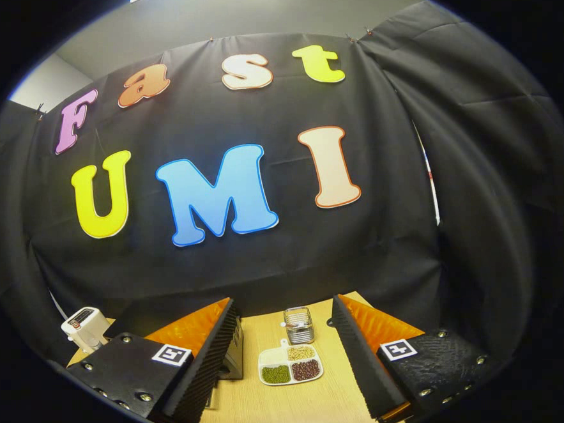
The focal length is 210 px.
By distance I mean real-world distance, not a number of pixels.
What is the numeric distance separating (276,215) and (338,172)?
26.5cm

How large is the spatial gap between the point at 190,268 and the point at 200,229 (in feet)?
0.50

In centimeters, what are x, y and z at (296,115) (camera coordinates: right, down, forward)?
(5.1, -36.9, 62.4)

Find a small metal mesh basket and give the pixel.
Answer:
[299, 324]

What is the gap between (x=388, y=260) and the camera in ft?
2.26

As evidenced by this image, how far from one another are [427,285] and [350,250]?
45.7cm

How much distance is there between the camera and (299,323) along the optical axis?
0.48 m

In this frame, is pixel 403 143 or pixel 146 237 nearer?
pixel 146 237

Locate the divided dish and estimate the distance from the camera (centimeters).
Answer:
[290, 365], 36.4 centimeters

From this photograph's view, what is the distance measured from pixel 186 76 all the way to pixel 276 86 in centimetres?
34.4

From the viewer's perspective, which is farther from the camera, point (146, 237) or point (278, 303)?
point (278, 303)

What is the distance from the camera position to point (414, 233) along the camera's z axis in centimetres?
68.5

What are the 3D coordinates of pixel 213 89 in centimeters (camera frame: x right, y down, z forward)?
(-23.7, -48.5, 56.4)

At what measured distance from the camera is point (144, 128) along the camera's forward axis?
0.52m

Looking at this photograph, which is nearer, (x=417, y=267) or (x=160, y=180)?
(x=160, y=180)

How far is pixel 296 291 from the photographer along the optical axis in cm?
64.9

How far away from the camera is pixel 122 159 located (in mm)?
506

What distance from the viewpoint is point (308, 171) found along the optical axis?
0.64 m

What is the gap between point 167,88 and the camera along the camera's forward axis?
1.723 ft
